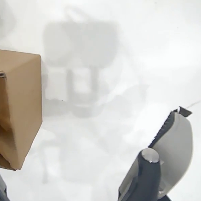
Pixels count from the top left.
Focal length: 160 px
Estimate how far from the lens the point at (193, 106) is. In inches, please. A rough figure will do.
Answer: I'd say 8 inches.
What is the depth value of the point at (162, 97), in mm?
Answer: 188 millimeters from the camera.
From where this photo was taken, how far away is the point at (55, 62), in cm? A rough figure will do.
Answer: I'd estimate 16 centimeters.
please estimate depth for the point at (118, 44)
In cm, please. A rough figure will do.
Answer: Looks like 16 centimeters.
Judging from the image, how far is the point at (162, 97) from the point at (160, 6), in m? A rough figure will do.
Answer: Straight line: 0.09 meters.
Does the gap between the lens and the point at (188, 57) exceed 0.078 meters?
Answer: yes
